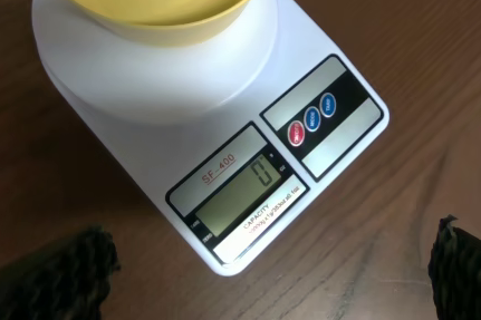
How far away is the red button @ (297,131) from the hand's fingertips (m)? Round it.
approx 0.13 meters
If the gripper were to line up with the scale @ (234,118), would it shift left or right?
It's left for the scale @ (234,118).
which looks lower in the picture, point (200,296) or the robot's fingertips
In the picture, point (200,296) appears lower than the robot's fingertips.
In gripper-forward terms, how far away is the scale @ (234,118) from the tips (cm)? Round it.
13 centimeters ahead.
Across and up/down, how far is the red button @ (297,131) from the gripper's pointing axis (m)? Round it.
Shift 0.01 meters right and 0.03 meters down.
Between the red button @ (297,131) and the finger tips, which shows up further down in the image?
In the image, the finger tips appear further down.
